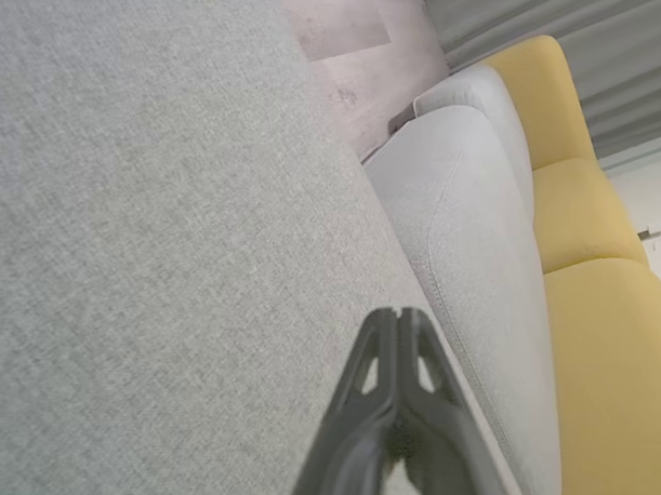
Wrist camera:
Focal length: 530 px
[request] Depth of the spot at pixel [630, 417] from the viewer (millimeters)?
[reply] 948mm
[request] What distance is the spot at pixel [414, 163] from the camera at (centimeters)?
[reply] 93.2cm
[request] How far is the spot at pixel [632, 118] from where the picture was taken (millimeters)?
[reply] 3279mm
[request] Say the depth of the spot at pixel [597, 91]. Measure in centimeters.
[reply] 328.0cm
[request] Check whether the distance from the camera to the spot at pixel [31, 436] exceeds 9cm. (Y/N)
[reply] Y
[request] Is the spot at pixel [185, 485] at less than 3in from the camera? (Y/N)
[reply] N
